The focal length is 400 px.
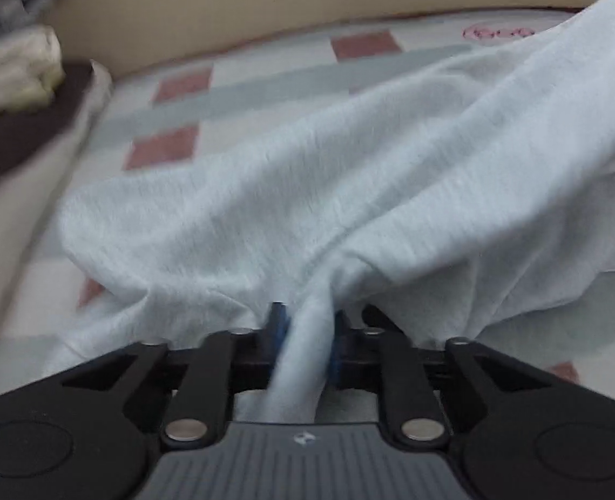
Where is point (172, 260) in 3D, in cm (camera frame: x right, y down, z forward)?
(-5.9, 0.5, 16.9)

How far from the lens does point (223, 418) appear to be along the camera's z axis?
0.220ft

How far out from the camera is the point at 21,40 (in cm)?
24.3

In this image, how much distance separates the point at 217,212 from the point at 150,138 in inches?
8.76

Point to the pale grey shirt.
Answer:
(351, 166)

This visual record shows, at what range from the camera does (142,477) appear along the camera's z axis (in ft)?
0.170

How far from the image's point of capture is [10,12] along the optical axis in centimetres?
23.9

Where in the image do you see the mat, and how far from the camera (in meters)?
(242,68), 0.404 meters

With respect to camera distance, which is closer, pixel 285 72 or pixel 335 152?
pixel 335 152

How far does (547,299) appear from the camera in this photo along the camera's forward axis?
0.155 meters

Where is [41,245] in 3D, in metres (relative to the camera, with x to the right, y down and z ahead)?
(-0.213, 0.000, 0.274)

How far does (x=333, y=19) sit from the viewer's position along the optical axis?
438mm

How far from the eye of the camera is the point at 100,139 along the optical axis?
0.368 m

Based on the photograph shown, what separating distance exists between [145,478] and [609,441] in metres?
0.078

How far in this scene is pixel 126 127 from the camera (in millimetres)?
373

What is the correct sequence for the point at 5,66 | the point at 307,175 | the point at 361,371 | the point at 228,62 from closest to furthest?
the point at 361,371 → the point at 307,175 → the point at 5,66 → the point at 228,62

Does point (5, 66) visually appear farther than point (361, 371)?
Yes

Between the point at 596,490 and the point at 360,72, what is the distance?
0.370 m

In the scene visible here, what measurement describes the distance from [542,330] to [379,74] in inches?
10.82
